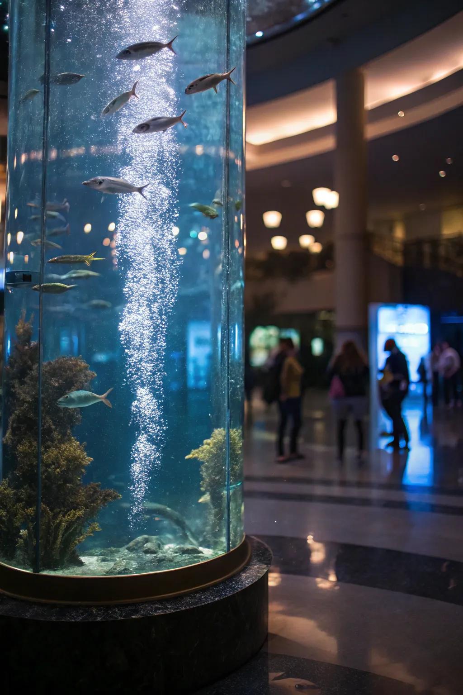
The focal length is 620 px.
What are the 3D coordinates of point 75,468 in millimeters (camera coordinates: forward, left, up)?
(3025, 759, -590)

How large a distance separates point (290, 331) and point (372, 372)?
966cm

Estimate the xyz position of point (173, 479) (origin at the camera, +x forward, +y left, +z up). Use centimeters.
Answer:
(314, 29, -66)

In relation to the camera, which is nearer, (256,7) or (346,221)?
(256,7)

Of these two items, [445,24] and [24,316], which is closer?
[24,316]

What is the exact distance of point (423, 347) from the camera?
18938 millimetres

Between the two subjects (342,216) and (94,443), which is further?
(342,216)

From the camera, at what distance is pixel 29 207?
3145mm

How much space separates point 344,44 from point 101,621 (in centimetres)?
1428

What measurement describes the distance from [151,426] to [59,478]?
0.50 meters

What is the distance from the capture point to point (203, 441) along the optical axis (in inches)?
128

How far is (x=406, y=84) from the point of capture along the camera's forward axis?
16.1 metres

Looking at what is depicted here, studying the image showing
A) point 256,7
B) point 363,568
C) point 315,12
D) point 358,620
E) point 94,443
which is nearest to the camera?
point 94,443

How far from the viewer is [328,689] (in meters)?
2.83

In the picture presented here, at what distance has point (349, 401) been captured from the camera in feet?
29.0

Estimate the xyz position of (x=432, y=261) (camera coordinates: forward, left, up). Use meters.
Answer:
(20.73, -6.68, 2.87)

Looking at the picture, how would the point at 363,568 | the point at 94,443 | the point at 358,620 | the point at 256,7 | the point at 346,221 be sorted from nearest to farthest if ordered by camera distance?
the point at 94,443 < the point at 358,620 < the point at 363,568 < the point at 256,7 < the point at 346,221

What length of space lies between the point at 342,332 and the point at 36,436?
13.2m

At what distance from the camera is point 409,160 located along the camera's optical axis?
66.5 feet

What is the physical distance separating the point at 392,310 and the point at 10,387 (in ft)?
48.7

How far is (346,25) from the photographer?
13.1 m

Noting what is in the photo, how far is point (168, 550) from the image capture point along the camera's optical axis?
3.15 m

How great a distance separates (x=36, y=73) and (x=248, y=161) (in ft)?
60.6
